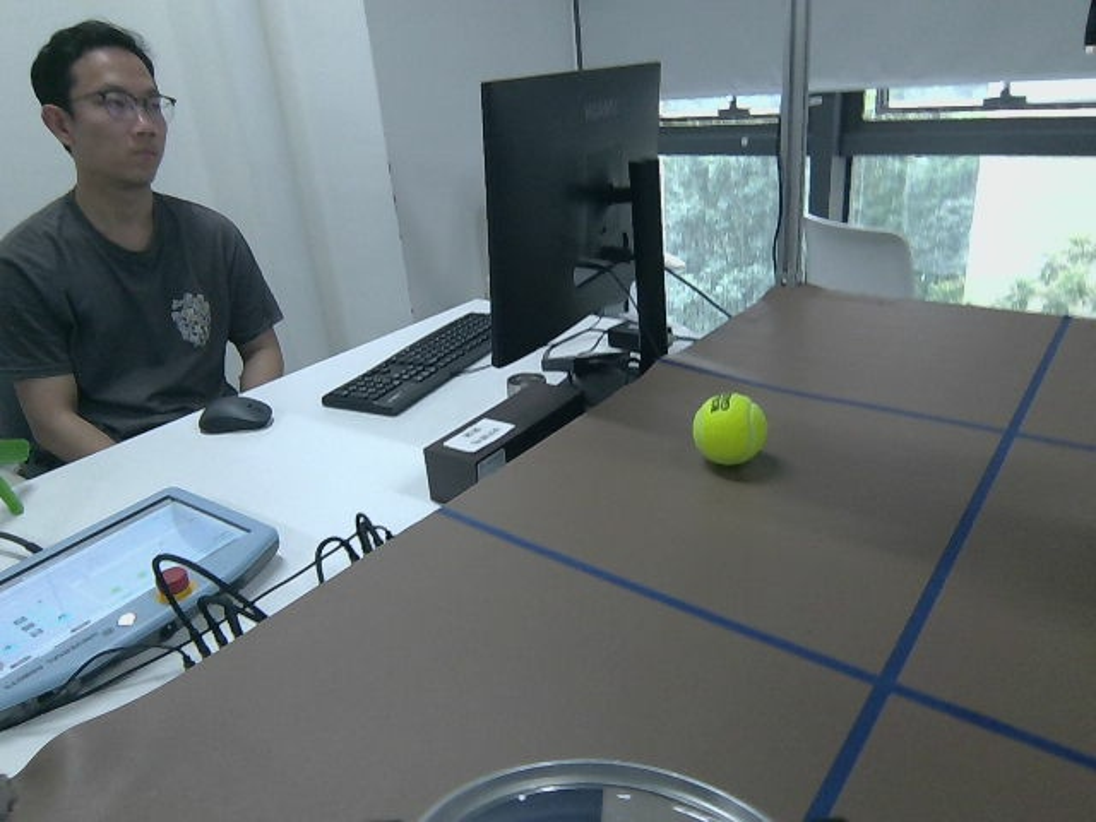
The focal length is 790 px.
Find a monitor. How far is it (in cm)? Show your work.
Pixel: (572, 136)
Edges: (570, 72), (577, 322)
Size in pixels = sqrt((577 - 570)^2 + (322 - 72)^2) = 250 px
Real size: about 31.3 cm
Distance = focal length * real size / size in pixels = 790 * 31.3 / 250 = 98.9 cm
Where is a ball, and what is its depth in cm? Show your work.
Pixel: (728, 423)
Edges: (692, 428), (766, 428)
Size in pixels = 766 - 692 = 74 px
Real size: about 6.8 cm
Distance = focal length * real size / size in pixels = 790 * 6.8 / 74 = 72.6 cm
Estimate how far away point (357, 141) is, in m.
2.100
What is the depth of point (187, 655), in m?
0.707
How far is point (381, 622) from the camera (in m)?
0.586
